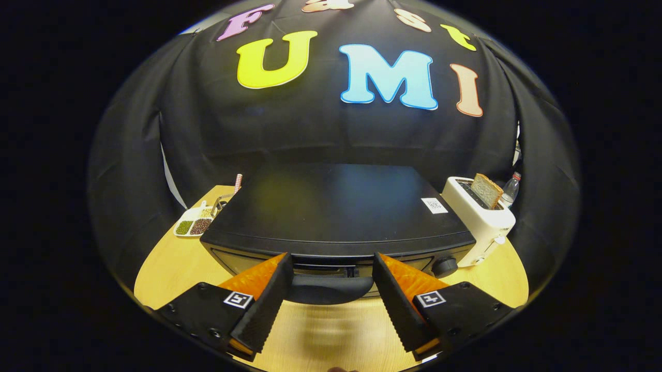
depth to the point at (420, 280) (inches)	3.4
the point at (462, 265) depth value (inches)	8.8
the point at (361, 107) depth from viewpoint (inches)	19.7
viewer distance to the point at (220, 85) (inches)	16.4
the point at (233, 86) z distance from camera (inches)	17.0
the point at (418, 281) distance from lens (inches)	3.3
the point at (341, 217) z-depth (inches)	7.4
